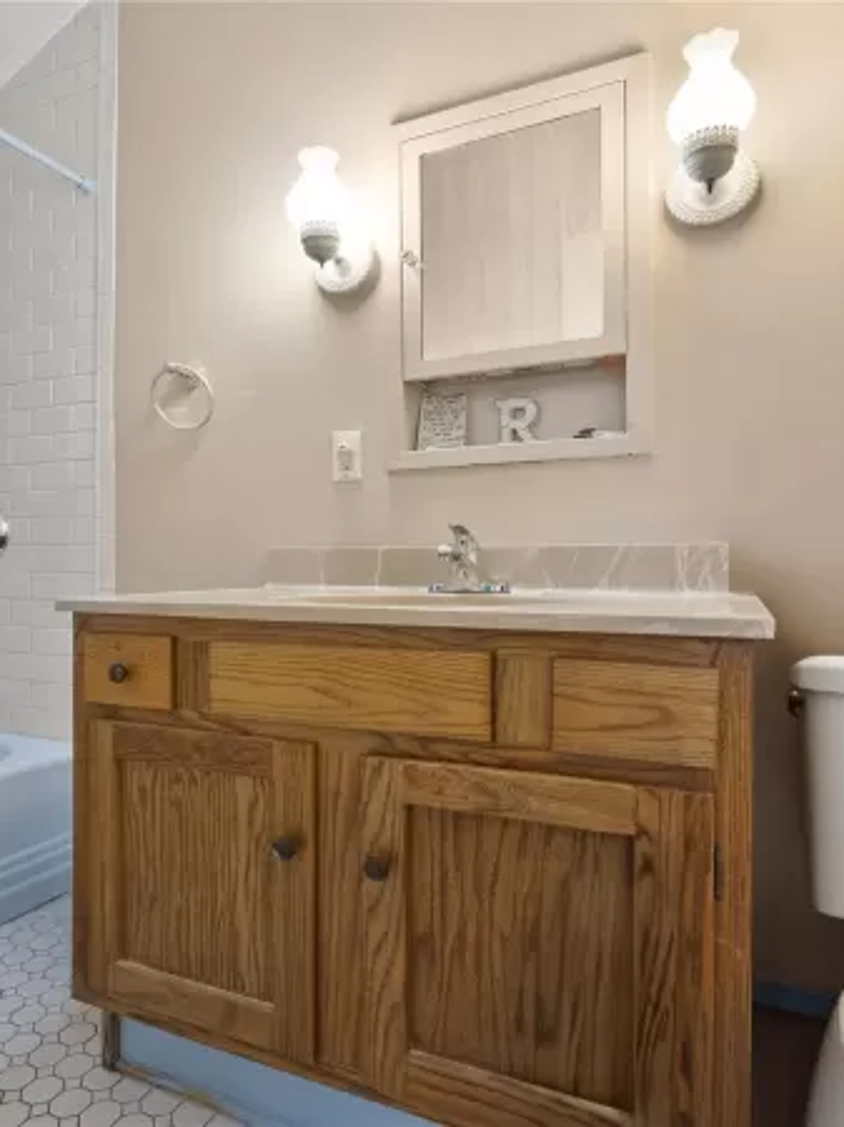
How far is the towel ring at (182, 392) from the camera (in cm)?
199.3
